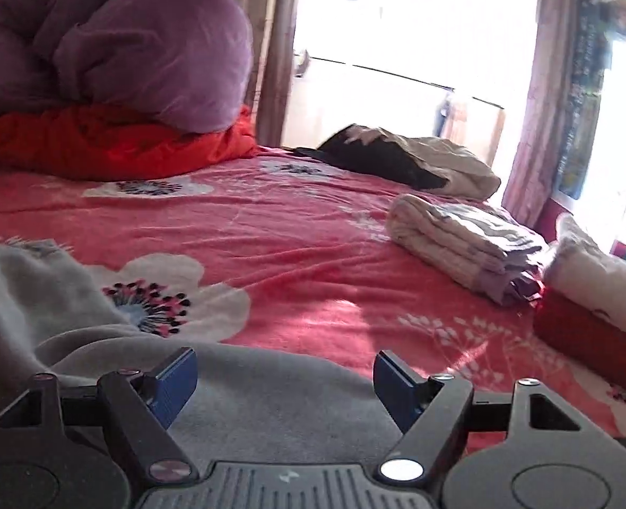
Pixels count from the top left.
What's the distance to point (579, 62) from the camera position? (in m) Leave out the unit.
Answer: 1.682
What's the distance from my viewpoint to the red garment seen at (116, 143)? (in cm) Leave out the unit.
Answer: 67.4
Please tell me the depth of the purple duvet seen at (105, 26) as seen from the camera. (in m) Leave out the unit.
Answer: 0.591
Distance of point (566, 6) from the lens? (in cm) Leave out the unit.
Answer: 162.7
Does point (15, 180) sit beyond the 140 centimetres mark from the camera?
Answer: No
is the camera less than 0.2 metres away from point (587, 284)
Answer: No
